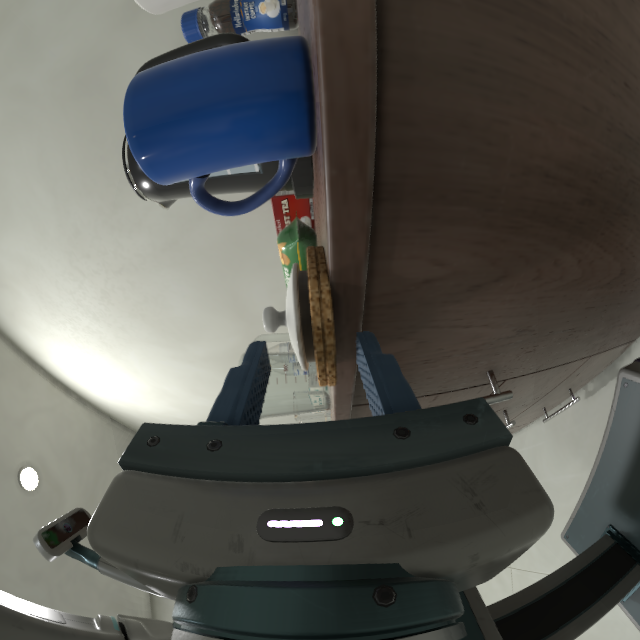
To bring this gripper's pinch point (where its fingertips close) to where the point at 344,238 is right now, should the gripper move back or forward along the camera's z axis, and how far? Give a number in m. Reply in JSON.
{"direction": "back", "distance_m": 0.031}

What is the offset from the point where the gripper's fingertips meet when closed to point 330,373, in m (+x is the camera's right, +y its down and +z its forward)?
(0.011, 0.013, 0.000)

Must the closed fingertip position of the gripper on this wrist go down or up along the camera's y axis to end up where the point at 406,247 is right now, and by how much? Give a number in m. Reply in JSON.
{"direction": "up", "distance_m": 0.061}

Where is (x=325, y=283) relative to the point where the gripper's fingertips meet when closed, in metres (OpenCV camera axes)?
(0.008, -0.039, -0.010)

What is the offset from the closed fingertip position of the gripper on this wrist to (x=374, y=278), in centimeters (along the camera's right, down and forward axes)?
(3.9, -4.5, 0.8)

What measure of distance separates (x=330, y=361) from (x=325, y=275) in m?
0.049

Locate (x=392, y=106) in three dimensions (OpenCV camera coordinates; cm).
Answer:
(3.1, -9.0, 9.0)

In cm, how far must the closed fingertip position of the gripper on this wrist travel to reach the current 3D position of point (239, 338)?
92.3

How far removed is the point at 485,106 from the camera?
0.277 feet

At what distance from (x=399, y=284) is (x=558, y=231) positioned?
5.13 inches

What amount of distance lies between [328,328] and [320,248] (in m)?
0.056

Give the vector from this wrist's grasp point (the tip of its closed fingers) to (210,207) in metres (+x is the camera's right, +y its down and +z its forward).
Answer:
(-0.069, -0.094, 0.004)

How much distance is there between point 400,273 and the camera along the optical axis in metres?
0.169

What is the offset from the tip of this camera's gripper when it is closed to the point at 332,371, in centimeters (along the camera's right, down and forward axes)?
(1.2, 1.2, -0.1)

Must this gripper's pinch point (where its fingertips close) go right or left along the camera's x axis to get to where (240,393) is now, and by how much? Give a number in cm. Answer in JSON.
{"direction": "left", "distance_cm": 2.9}

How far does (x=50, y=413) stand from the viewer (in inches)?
46.99

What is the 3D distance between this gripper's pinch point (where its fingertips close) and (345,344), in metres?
0.049

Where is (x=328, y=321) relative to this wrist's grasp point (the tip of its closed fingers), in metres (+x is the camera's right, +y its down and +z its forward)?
(0.009, -0.018, -0.013)

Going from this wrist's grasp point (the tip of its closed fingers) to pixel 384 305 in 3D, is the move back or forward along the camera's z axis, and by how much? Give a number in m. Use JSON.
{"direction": "forward", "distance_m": 0.030}

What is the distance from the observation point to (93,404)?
64.16 inches
